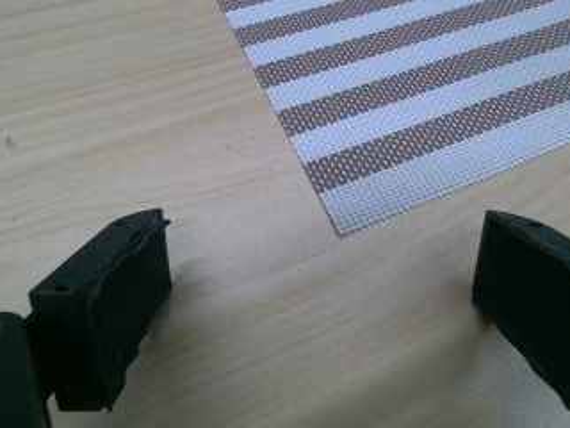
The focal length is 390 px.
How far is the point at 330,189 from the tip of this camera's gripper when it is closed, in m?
0.01

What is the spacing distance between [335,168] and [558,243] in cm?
6.4

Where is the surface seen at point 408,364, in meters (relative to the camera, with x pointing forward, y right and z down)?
(0.093, 0.030, 0.037)

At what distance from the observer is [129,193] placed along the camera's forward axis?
4.58 inches

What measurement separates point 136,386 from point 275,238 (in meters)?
0.05

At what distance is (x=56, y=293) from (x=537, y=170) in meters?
0.13

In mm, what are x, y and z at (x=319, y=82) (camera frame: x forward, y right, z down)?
(136, 12, -46)

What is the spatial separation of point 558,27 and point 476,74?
0.151 feet

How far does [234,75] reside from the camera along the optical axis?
0.454 feet

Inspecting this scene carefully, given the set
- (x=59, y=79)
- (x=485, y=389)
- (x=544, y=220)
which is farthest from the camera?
(x=59, y=79)

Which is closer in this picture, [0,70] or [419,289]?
[419,289]

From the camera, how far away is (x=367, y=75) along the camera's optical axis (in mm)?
137

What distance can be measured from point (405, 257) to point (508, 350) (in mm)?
33

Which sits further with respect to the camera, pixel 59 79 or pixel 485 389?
pixel 59 79

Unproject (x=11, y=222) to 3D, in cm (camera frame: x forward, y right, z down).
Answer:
(11.2, -7.9, 0.2)

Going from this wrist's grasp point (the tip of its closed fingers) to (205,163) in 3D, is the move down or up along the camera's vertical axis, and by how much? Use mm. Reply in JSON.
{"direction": "up", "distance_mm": 23}

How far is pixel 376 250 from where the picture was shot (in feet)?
0.35

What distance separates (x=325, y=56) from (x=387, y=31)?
0.03 meters

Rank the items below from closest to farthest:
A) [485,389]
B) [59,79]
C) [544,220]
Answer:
[485,389], [544,220], [59,79]

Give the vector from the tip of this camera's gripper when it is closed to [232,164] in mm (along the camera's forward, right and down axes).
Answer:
(7, -28, -23)

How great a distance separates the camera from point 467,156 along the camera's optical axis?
121 millimetres

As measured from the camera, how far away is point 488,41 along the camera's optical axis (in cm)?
14.6

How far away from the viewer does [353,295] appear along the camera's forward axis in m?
0.10

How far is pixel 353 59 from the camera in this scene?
0.14 metres

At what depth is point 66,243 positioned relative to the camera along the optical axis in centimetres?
10.9

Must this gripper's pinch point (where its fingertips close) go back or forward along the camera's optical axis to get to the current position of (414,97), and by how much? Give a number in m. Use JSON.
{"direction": "forward", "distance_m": 0.019}

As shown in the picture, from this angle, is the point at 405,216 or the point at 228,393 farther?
the point at 405,216
